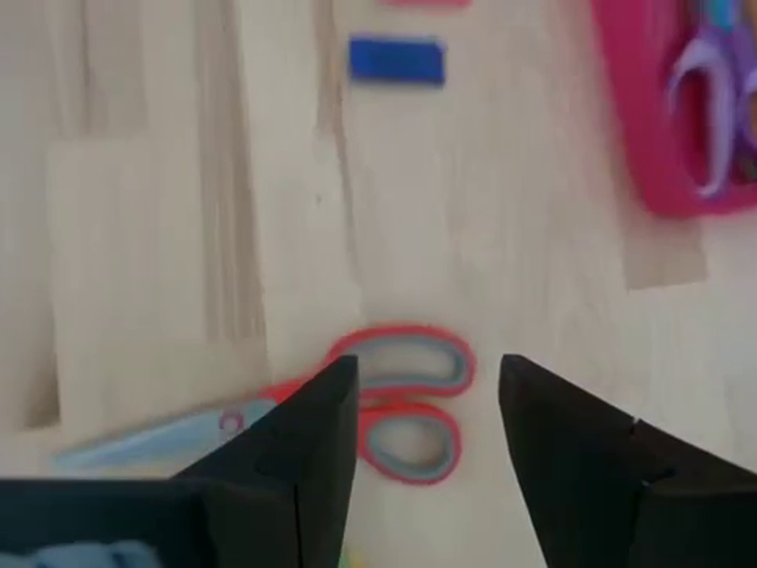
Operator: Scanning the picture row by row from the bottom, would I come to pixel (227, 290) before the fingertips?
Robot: No.
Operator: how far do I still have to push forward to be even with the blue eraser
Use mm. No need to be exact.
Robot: About 184 millimetres.
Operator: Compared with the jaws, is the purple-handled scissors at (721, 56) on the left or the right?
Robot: Right.
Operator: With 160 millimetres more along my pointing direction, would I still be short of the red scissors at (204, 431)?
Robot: No.
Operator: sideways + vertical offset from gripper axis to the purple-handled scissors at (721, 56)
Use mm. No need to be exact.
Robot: Right: 170 millimetres and up: 77 millimetres.
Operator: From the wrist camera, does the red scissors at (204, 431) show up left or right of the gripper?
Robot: Left.
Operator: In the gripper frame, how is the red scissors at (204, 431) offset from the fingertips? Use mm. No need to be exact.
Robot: Left: 92 millimetres, down: 88 millimetres and forward: 100 millimetres.
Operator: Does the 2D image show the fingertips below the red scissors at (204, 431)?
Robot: No.
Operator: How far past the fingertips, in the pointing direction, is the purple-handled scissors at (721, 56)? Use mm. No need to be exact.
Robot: About 199 millimetres.
